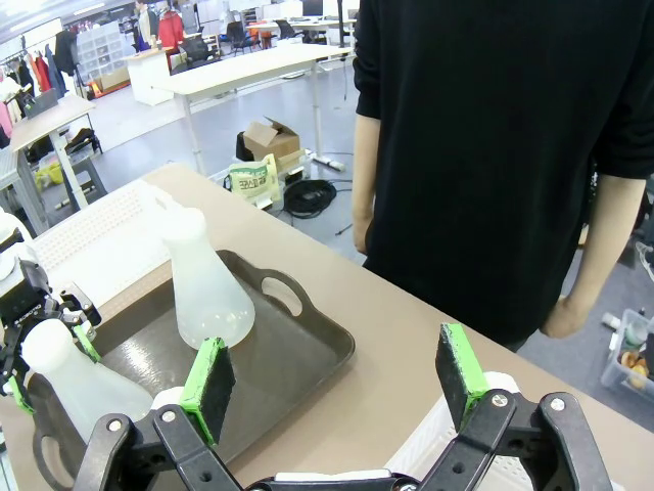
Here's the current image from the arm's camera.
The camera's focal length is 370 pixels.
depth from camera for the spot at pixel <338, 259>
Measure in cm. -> 57.1 cm
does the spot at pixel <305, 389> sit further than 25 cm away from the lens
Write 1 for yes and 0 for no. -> 1
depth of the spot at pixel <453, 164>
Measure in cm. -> 41.9 cm
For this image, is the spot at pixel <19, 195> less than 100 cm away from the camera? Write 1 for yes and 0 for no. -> 0
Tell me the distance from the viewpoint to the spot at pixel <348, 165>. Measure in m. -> 2.697 m
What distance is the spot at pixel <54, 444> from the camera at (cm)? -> 32.8 cm
